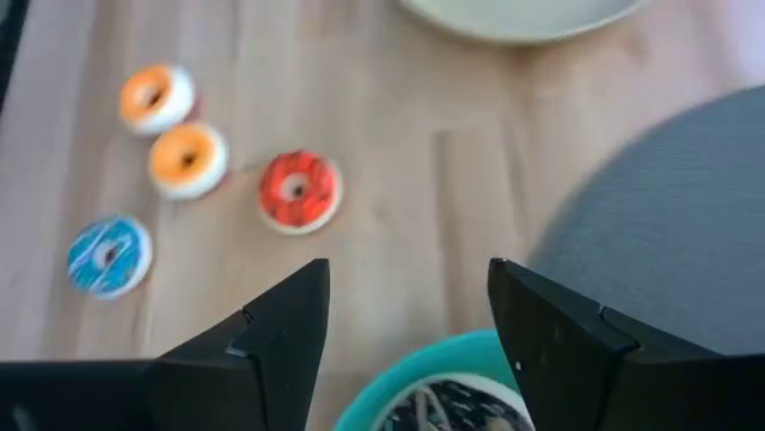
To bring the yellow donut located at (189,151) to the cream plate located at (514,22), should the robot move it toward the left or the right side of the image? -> right
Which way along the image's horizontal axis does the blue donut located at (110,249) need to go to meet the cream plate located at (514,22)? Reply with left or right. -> right
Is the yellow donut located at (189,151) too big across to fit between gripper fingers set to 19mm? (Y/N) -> Y
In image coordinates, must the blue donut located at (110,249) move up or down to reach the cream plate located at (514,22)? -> up
